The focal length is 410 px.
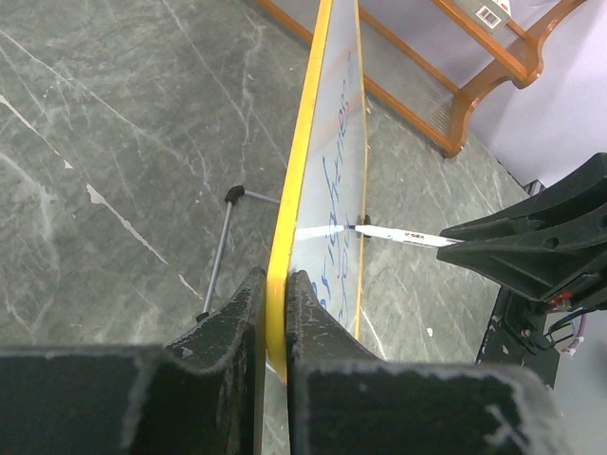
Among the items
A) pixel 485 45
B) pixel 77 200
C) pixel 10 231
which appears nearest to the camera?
pixel 10 231

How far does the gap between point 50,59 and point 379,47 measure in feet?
1.641

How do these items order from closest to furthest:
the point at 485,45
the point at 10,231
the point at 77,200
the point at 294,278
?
1. the point at 294,278
2. the point at 10,231
3. the point at 77,200
4. the point at 485,45

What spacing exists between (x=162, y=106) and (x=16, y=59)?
0.134 m

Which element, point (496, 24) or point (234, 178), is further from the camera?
point (496, 24)

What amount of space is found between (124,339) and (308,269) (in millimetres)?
213

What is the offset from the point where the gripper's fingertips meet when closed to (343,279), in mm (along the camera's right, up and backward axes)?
(37, -19, -147)

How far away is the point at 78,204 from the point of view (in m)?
0.342

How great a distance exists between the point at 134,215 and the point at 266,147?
7.05 inches

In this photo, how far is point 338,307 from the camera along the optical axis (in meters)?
0.268

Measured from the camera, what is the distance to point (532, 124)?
0.749 meters

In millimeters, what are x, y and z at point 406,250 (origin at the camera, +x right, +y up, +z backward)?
(131, -30, -523)

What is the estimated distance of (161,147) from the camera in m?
0.408

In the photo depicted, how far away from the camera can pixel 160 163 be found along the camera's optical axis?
0.399 metres

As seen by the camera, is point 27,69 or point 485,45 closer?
point 27,69

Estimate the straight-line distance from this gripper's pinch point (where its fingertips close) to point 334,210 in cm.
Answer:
10.6

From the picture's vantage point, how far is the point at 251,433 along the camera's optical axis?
0.074 meters

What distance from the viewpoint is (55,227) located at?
1.067 feet

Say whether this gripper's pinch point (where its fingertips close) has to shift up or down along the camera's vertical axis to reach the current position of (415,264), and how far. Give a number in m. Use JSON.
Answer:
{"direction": "down", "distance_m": 0.029}

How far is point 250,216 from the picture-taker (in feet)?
1.398

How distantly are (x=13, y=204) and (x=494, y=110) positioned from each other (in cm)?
76.7

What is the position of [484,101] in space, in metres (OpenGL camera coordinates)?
(0.338, 0.235, -0.768)

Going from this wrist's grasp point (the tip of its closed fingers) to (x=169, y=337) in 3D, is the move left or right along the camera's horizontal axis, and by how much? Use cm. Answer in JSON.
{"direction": "left", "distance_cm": 10.2}

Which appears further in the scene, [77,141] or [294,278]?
[77,141]

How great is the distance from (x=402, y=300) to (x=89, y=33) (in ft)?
1.484

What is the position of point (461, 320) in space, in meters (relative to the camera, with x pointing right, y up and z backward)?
(0.200, -0.119, -0.519)

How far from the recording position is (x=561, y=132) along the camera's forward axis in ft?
2.405
